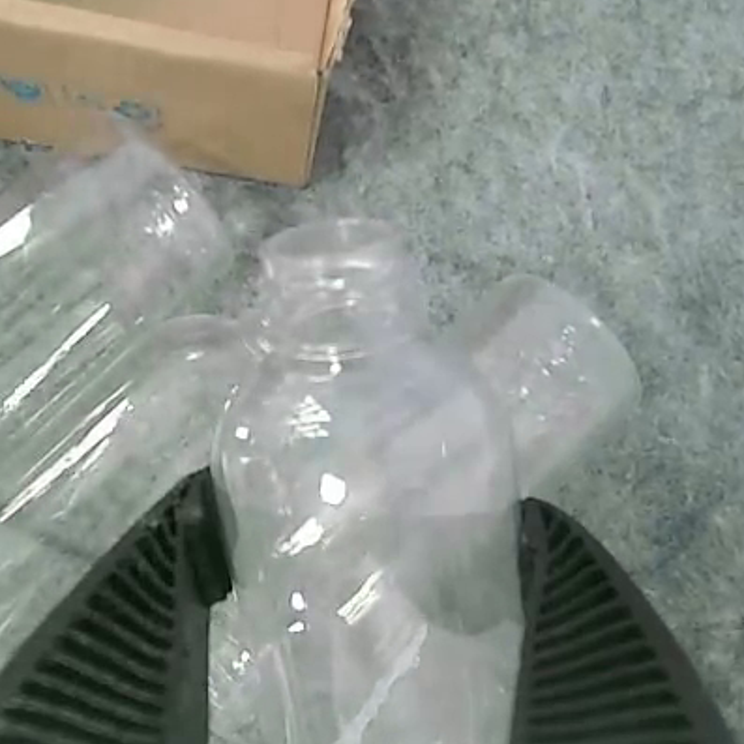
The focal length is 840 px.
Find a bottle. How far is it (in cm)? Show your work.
Location: (364, 478)
Edges: (230, 538), (513, 505)
Apparent span = √((513 - 230)² + (538 - 505)²) = 285 px
Real span ≈ 4.9 cm
Distance from the camera = focal length · real span / apparent span = 840 · 4.9 / 285 = 14.4 cm
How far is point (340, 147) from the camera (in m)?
0.22
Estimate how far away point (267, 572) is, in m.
0.14
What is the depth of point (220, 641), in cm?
16.7
